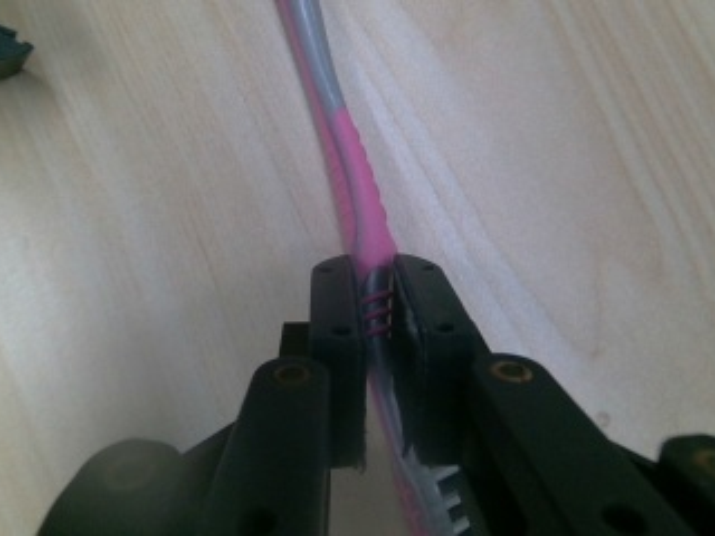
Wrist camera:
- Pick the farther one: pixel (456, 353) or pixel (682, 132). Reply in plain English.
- Looking at pixel (456, 353) and pixel (682, 132), the one further back is pixel (682, 132).
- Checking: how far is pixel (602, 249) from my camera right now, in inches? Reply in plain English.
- The distance from the camera to pixel (602, 249) is 4.6 in.
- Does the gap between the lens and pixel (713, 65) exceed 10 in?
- Nope
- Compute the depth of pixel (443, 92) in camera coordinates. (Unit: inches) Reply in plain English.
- The distance from the camera to pixel (443, 92) is 4.8 in.
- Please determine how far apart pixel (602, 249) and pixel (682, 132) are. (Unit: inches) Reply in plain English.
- Measured in 3D, the distance from pixel (602, 249) to pixel (682, 132) is 1.3 in.
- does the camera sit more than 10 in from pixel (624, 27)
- Nope
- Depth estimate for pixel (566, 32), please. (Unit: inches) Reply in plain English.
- The distance from the camera to pixel (566, 32) comes out to 4.8 in.
